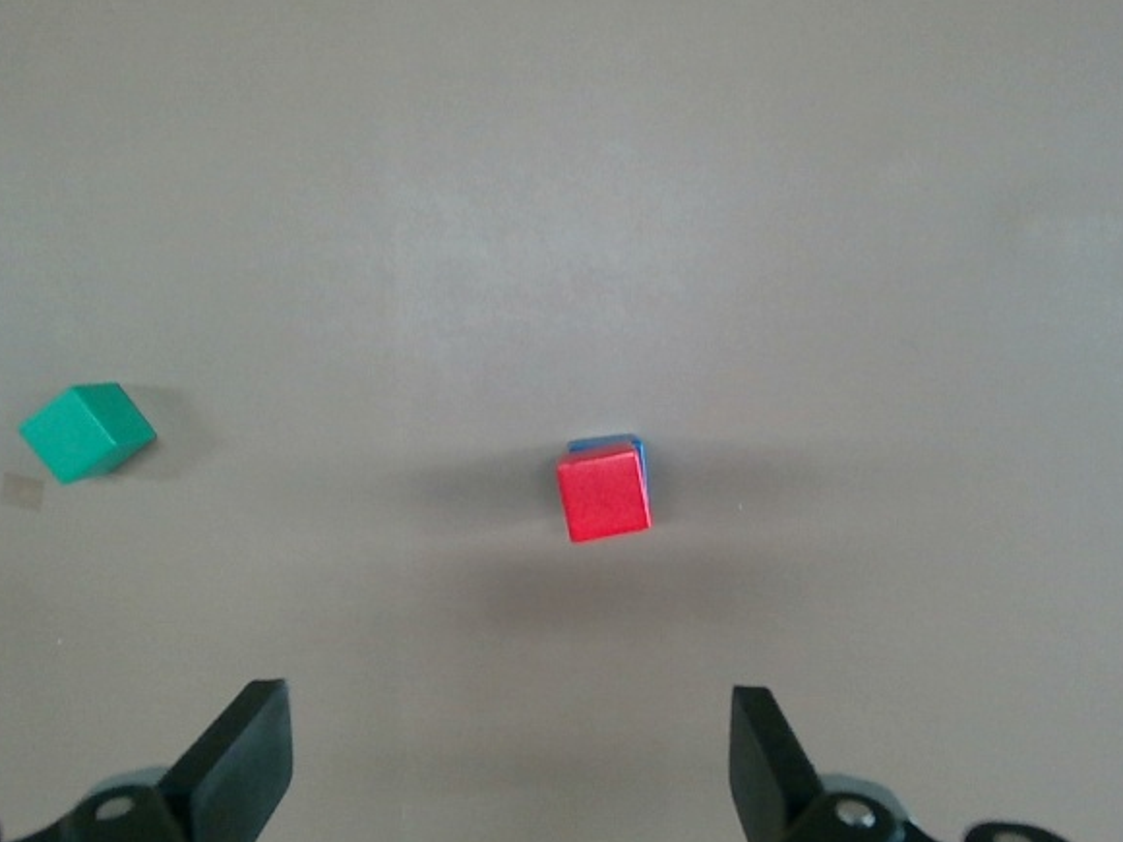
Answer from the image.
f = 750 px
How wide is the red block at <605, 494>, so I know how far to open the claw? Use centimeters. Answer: 4.9
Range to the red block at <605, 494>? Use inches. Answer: 17.5
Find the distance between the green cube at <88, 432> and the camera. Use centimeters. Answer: 49.0
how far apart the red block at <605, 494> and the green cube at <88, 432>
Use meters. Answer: 0.344
